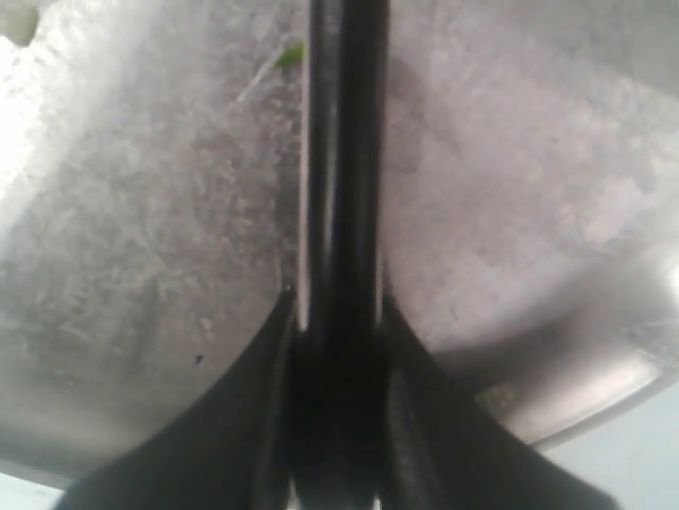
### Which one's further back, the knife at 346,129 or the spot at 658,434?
The spot at 658,434 is the farther one.

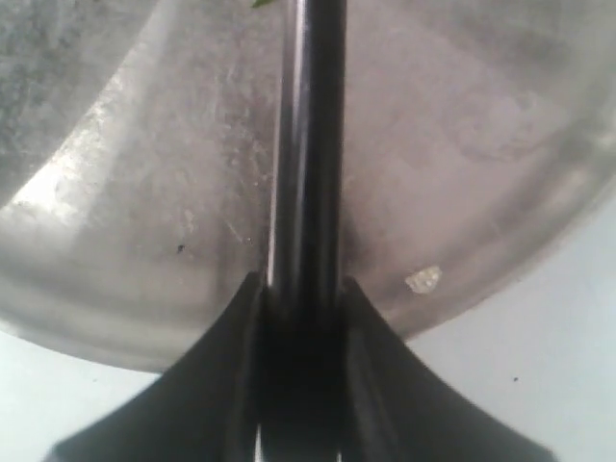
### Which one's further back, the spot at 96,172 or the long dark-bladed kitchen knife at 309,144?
The spot at 96,172 is the farther one.

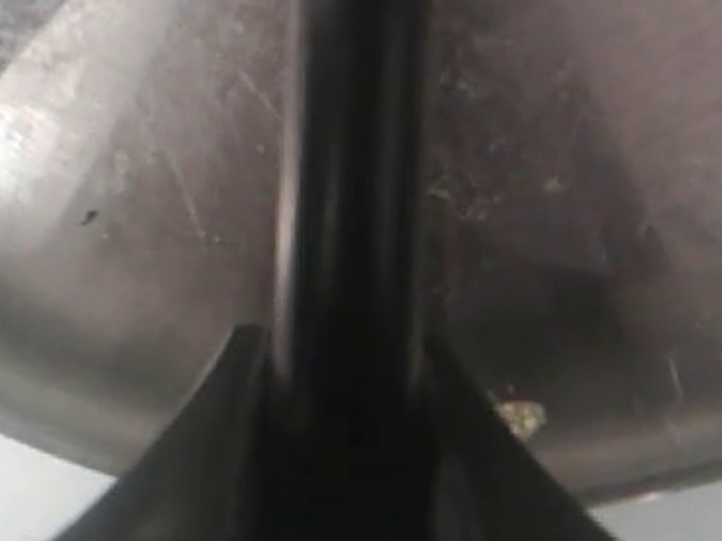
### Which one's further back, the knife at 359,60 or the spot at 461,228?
The spot at 461,228 is the farther one.

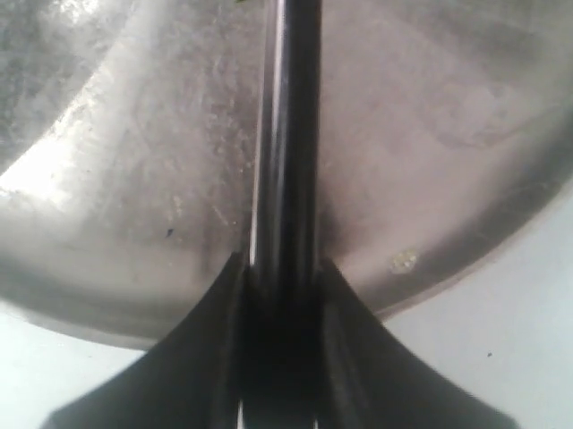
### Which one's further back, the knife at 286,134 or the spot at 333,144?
The spot at 333,144 is the farther one.

